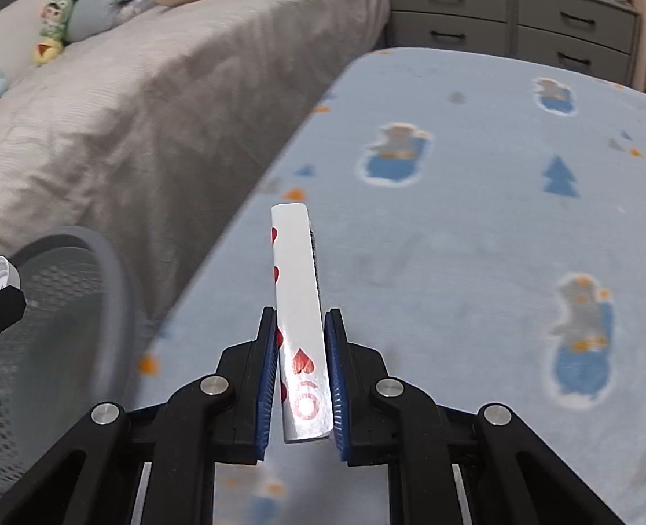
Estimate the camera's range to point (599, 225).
Around 21cm
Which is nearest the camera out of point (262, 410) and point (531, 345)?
Point (262, 410)
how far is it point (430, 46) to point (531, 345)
Around 127cm
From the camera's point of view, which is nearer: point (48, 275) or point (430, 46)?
Point (48, 275)
